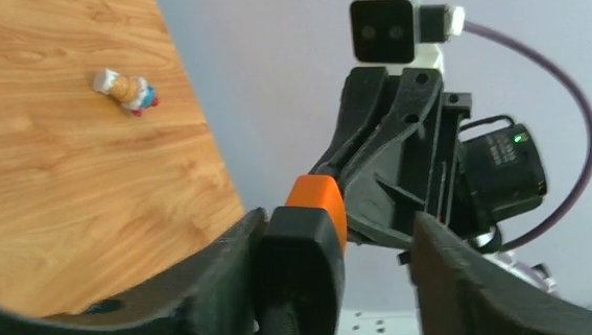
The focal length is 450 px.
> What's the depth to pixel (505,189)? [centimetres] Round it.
30 cm
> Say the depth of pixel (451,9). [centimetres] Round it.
27 cm
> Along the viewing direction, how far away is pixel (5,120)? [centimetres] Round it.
43 cm
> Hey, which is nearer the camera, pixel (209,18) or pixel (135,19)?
Pixel (135,19)
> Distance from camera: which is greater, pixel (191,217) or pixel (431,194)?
Pixel (191,217)
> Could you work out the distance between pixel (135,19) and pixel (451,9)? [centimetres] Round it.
55 cm
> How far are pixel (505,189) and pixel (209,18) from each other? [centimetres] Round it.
66 cm
